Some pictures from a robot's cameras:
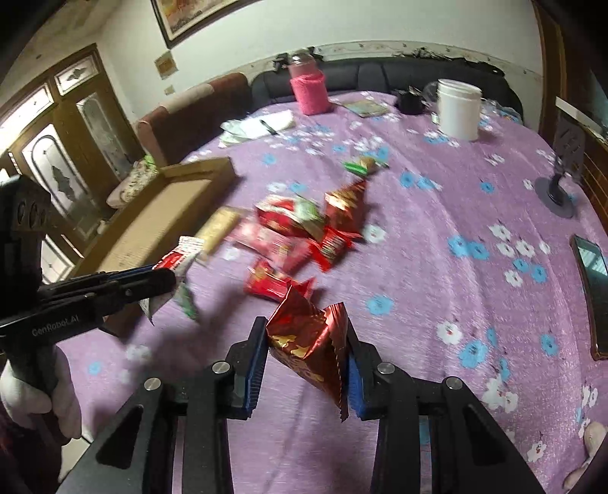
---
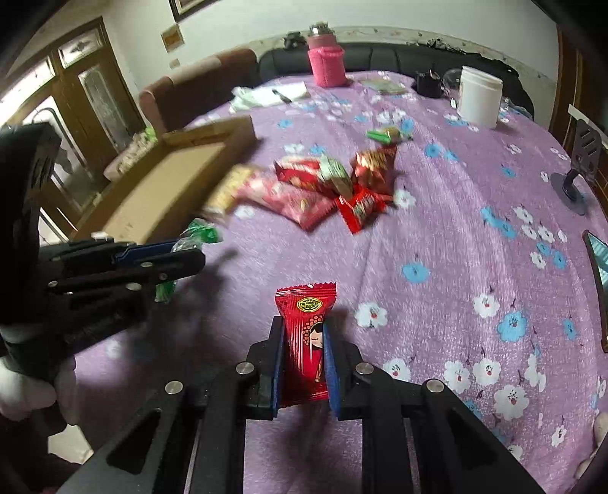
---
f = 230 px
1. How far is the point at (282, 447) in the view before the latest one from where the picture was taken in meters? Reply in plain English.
About 0.116 m.
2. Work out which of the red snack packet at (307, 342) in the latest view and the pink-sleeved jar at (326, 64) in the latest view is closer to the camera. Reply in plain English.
The red snack packet is in front.
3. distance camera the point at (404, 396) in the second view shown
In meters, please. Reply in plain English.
It's about 0.065 m away.
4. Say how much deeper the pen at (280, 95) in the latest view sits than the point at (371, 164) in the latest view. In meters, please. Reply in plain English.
About 0.244 m.
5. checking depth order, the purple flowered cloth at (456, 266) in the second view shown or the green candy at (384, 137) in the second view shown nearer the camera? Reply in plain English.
The purple flowered cloth is closer to the camera.
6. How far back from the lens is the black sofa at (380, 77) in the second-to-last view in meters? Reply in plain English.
0.957 m from the camera.
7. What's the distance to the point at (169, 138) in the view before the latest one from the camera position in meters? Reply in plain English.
Depth: 1.078 m.
